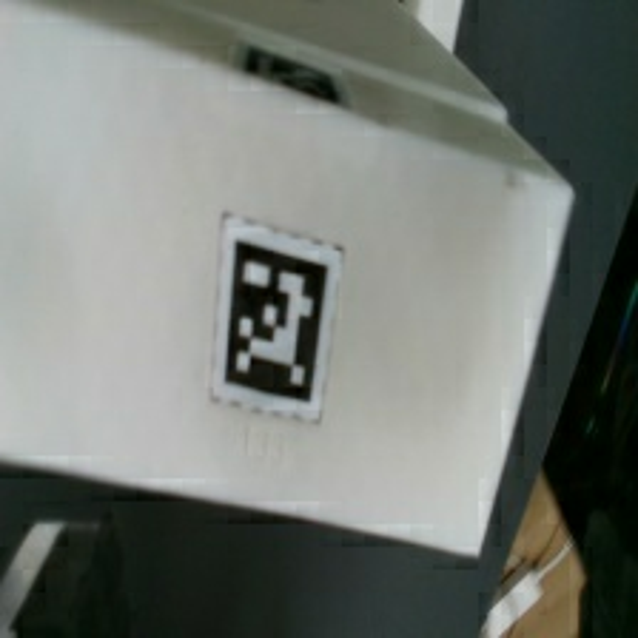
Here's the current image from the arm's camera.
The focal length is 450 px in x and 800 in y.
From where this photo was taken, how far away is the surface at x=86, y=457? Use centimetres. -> I'd estimate 9.7 centimetres.
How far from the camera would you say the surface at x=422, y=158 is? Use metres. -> Roughly 0.090 metres.
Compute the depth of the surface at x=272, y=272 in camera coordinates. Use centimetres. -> Somewhere near 9.1 centimetres.
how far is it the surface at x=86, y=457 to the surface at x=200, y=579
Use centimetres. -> approx 26.5 centimetres
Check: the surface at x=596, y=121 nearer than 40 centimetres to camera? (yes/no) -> Yes.
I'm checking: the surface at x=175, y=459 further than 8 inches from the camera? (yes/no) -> No.
